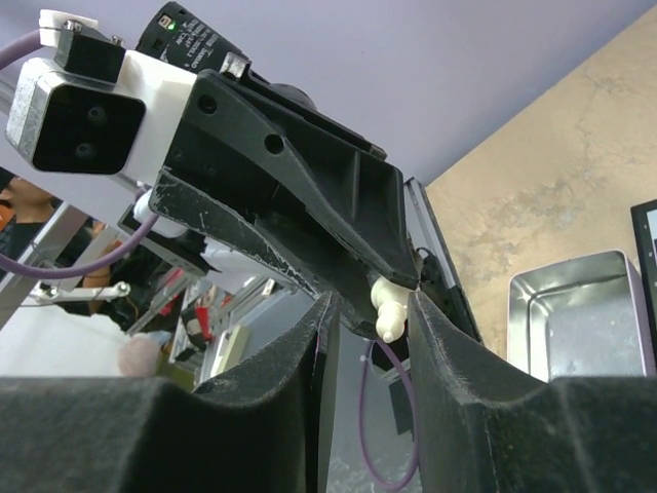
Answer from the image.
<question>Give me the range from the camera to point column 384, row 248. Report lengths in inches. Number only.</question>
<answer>6.6</answer>
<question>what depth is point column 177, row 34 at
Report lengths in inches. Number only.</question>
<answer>10.3</answer>
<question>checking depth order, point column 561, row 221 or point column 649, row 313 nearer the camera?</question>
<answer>point column 649, row 313</answer>
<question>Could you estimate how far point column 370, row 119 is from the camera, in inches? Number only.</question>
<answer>26.9</answer>
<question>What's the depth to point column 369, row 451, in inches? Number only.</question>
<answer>20.3</answer>
